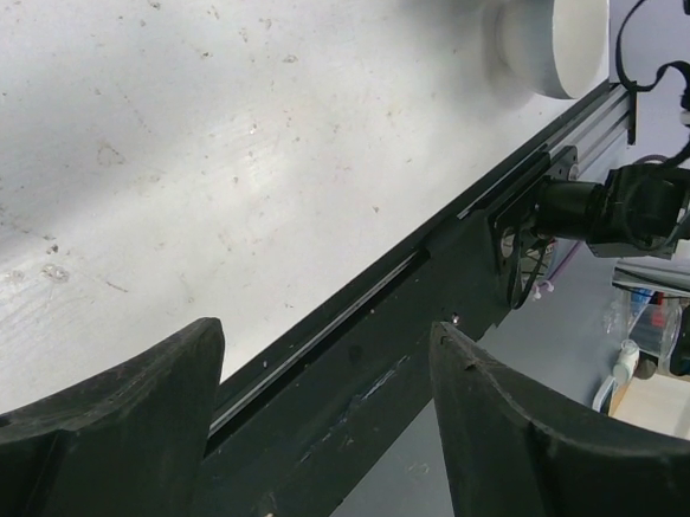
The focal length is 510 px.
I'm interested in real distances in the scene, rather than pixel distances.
point-to-point distance the spot at pixel 388,284–the spot at pixel 543,298	30.7 cm
point-to-point distance the spot at pixel 384,76–the spot at pixel 566,372	57.4 cm
point-to-point distance the spot at pixel 52,58–the spot at pixel 463,66	31.6 cm
